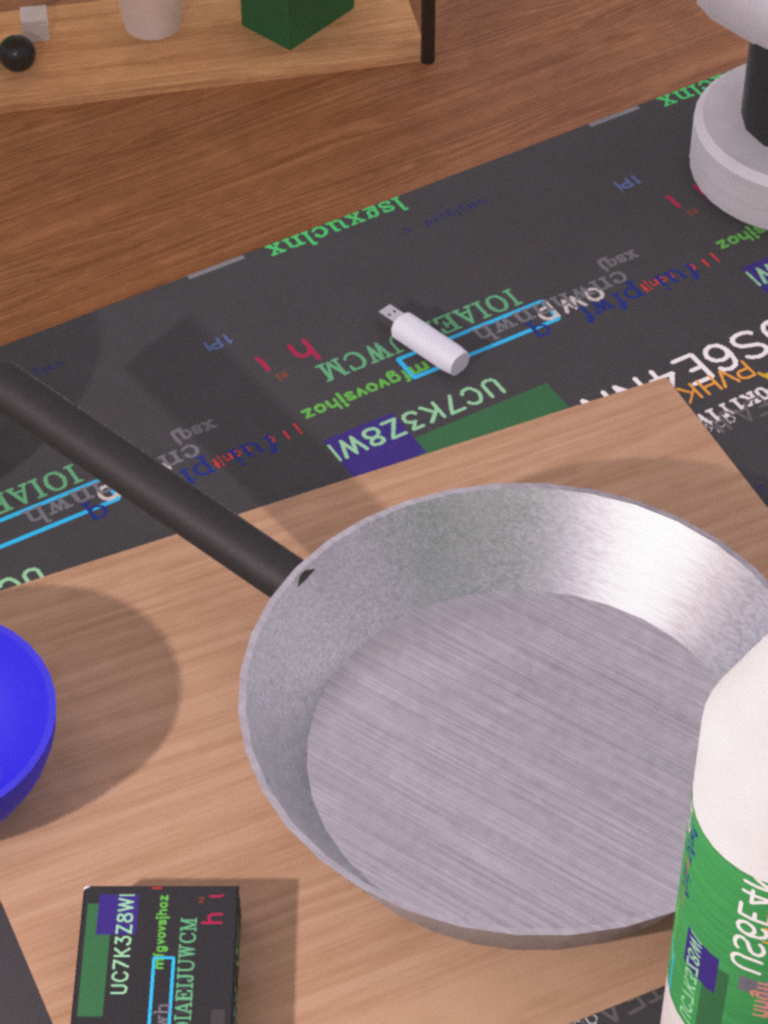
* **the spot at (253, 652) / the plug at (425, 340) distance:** 24.3 centimetres
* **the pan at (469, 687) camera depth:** 110.7 centimetres
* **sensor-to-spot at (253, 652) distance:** 106.7 centimetres
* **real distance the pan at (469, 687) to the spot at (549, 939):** 15.4 centimetres
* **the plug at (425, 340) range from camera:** 125.0 centimetres
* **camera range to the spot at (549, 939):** 98.3 centimetres
